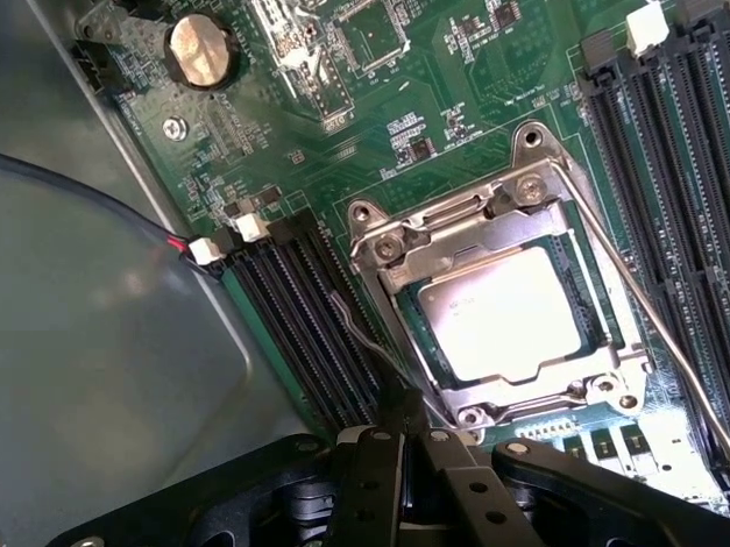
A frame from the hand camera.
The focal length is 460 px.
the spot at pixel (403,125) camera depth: 13.9 centimeters
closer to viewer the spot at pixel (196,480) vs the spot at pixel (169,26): the spot at pixel (196,480)
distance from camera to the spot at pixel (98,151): 14.9 centimeters
